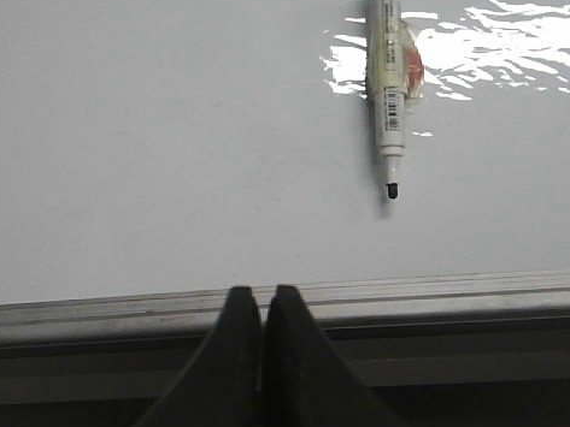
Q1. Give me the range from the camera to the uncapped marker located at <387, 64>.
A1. 30.7 cm

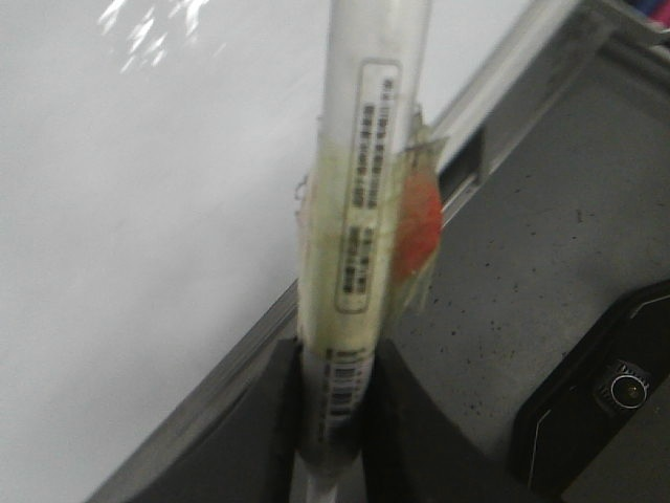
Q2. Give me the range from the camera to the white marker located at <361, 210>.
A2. 8.5 cm

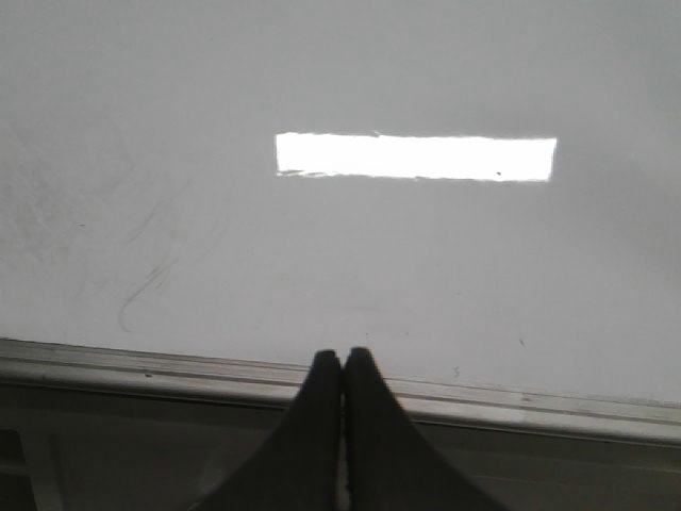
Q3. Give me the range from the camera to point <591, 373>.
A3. 26.8 cm

